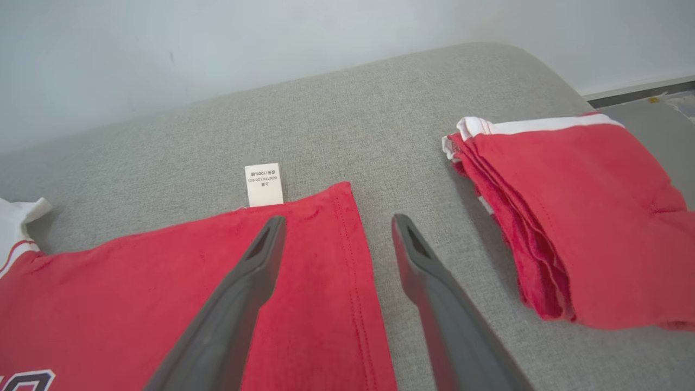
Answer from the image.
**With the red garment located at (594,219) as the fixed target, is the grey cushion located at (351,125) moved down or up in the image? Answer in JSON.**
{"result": "down"}

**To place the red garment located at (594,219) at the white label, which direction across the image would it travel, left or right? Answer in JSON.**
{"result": "left"}

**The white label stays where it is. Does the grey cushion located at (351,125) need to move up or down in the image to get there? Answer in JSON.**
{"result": "down"}

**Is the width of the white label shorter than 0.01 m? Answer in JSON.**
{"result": false}

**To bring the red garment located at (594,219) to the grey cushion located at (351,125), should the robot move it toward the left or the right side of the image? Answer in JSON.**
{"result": "left"}

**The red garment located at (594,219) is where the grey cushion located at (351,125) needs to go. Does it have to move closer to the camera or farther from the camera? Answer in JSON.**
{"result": "closer"}

